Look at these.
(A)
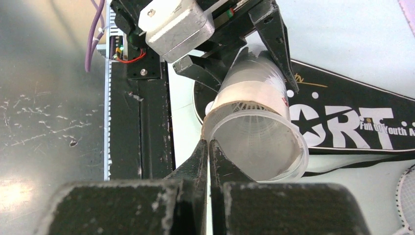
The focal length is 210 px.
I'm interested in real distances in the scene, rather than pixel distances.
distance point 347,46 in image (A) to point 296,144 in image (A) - 0.56m
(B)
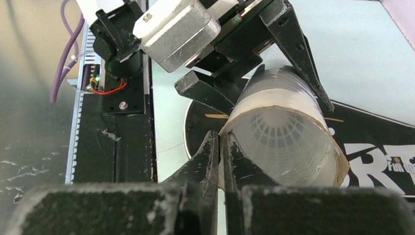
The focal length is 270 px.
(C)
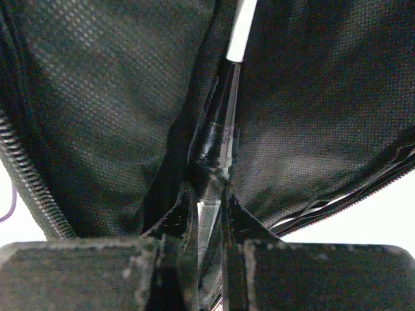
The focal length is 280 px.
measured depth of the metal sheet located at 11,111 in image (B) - 0.46m
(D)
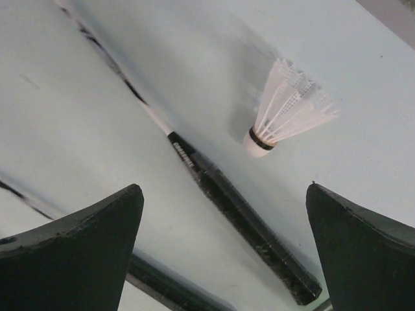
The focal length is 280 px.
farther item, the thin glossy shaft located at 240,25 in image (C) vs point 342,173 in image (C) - point 342,173 in image (C)
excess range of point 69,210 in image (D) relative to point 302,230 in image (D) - 0.06m
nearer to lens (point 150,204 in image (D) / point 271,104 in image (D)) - point 271,104 in image (D)
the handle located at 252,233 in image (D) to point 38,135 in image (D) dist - 0.25m
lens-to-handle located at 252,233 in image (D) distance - 0.26m
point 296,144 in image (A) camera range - 0.14m
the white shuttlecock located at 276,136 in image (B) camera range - 0.16m
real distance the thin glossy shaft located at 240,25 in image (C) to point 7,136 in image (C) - 0.09m
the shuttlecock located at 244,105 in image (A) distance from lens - 0.14m
